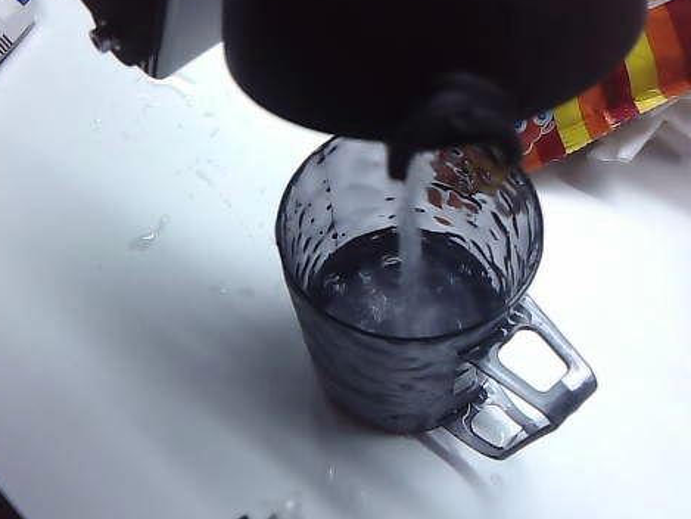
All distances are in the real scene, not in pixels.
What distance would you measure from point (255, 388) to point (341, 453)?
0.043 metres

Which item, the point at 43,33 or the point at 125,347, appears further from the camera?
the point at 43,33

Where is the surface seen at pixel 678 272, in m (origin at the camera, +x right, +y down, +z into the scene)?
(0.139, 0.005, 0.287)

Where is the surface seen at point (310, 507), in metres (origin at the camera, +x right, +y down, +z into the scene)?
(-0.013, 0.092, 0.248)

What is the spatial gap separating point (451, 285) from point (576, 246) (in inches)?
2.79

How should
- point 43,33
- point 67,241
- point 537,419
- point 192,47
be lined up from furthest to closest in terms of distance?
point 43,33 > point 67,241 > point 537,419 > point 192,47

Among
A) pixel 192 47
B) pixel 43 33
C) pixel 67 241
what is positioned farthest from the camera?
pixel 43 33

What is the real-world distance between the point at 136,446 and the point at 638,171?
249 millimetres

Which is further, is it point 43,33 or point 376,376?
point 43,33

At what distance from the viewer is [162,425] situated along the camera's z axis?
0.872 feet

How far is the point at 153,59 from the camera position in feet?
0.493

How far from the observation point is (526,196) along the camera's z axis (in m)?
0.196

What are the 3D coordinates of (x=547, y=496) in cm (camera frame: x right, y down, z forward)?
(7.3, 8.6, 24.6)

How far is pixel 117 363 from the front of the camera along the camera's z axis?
280 mm

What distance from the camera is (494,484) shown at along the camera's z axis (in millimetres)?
249

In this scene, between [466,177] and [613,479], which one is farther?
[613,479]

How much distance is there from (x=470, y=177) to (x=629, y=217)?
117 mm

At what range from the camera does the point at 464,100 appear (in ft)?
0.320

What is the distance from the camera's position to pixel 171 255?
30.4 cm

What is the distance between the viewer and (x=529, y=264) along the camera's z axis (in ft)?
0.615

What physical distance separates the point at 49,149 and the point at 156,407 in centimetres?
15.4

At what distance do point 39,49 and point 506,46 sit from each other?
35.1 cm

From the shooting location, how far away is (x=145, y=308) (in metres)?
0.291
